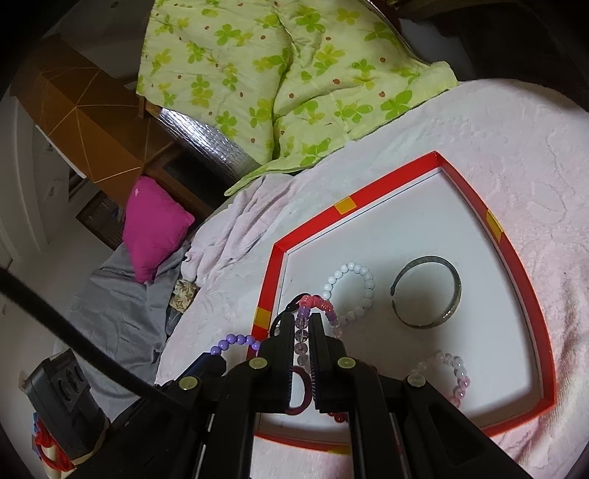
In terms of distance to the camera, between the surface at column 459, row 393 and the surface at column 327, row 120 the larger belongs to the surface at column 327, row 120.
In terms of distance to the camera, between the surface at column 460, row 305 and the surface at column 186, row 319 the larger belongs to the surface at column 186, row 319.
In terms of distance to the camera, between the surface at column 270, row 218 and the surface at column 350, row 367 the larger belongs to the surface at column 270, row 218.
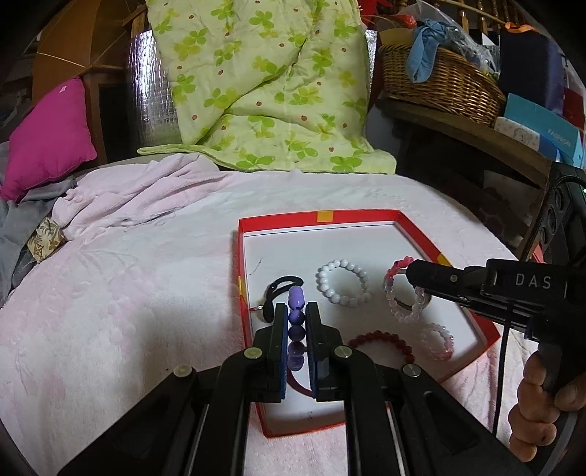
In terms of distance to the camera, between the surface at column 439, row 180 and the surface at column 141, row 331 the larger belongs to the surface at column 439, row 180.
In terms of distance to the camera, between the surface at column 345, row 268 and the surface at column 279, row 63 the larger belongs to the surface at column 279, row 63.
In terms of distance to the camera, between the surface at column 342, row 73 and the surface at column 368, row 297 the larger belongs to the surface at column 342, row 73.
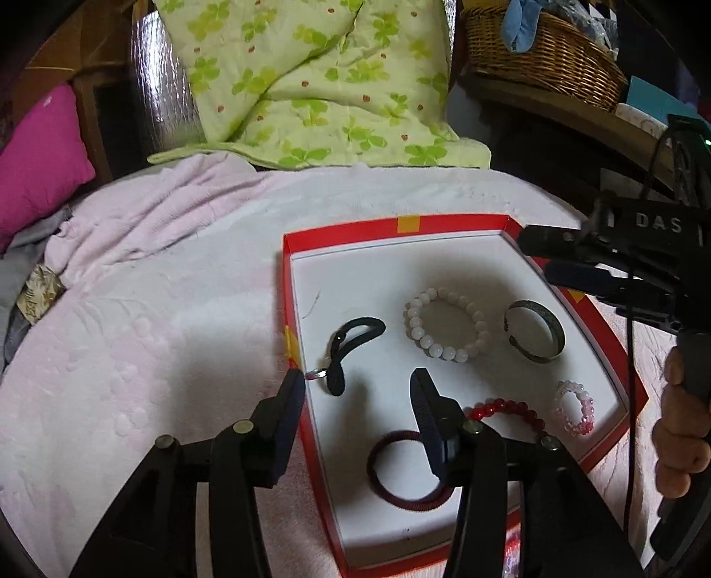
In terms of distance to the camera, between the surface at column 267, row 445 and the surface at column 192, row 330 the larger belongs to the surface at column 192, row 330.
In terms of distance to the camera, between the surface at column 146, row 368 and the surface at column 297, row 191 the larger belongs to the surface at column 297, row 191.
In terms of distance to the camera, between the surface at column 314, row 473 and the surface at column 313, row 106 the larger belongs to the surface at column 313, row 106.
